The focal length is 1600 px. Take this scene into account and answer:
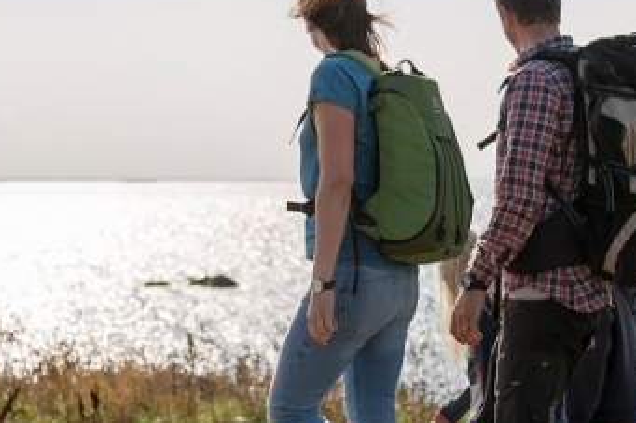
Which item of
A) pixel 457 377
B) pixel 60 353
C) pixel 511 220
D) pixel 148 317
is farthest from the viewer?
pixel 148 317

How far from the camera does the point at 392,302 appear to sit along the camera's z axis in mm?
5775

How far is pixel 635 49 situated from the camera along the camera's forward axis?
5.55 meters

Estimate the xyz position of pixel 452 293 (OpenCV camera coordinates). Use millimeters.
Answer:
(588, 359, 6996)

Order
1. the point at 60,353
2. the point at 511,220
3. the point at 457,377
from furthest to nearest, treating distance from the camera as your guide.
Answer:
the point at 457,377, the point at 60,353, the point at 511,220

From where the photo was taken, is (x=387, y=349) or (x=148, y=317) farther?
(x=148, y=317)

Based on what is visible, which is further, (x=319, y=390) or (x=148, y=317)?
(x=148, y=317)

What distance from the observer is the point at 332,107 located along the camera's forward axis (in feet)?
18.4

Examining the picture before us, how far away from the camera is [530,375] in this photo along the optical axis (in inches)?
220

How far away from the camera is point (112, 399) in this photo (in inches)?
494

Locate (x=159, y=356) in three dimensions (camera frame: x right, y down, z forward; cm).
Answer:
(-208, 191, 2112)

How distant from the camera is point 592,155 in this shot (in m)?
5.53

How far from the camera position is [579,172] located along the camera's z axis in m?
5.61

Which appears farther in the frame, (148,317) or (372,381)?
(148,317)

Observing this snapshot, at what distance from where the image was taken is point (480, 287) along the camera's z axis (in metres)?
5.58

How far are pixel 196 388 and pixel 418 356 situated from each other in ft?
8.82

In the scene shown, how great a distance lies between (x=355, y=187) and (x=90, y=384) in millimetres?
7974

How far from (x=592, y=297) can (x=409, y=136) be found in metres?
0.86

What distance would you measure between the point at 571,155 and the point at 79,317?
1811 inches

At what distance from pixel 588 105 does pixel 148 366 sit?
33.7 ft

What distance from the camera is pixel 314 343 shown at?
227 inches

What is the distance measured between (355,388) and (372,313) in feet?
1.43

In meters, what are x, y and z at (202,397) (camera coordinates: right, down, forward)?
(-1.03, 1.66, 14.27)
